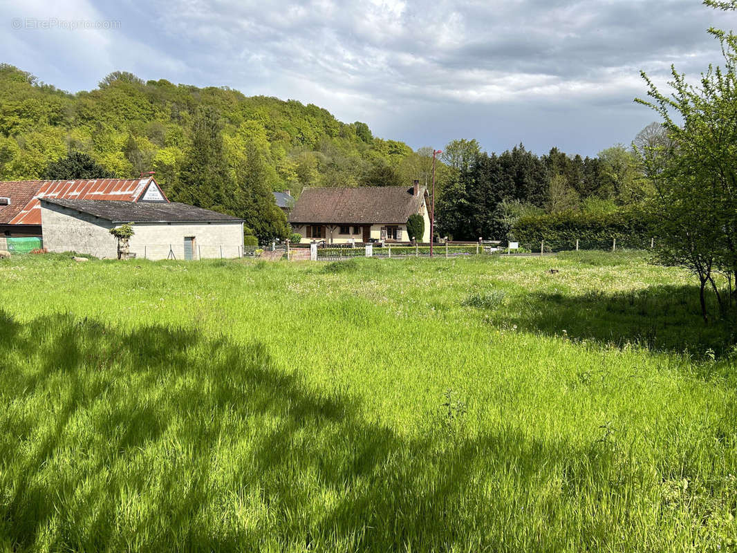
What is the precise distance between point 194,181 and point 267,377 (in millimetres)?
49495

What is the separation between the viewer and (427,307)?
10750mm

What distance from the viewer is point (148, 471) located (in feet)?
9.39

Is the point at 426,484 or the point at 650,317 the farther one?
the point at 650,317

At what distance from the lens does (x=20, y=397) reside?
13.4 feet

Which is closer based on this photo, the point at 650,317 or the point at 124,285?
the point at 650,317

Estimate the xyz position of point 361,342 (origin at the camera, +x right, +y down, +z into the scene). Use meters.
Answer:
(-0.11, 1.10, 6.98)

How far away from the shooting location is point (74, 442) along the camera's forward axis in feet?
10.7

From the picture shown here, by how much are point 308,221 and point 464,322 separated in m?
50.3

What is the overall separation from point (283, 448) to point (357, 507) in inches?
35.0

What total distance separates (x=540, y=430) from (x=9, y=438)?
431 centimetres

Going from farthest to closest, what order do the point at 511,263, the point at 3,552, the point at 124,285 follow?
the point at 511,263 > the point at 124,285 > the point at 3,552

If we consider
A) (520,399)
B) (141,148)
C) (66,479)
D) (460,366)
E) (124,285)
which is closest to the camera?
(66,479)

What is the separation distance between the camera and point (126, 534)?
2.25m

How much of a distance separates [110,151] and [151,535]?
284 ft

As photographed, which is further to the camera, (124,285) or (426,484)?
(124,285)

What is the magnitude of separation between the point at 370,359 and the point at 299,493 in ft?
11.3

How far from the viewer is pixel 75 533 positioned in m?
2.28

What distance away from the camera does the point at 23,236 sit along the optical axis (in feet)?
120

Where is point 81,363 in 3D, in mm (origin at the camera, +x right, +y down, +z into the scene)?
(-3516, 1065, 5125)

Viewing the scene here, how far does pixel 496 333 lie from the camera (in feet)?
25.0

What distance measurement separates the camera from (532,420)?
390cm

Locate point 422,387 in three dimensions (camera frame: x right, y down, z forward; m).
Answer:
(0.63, 1.30, 4.88)
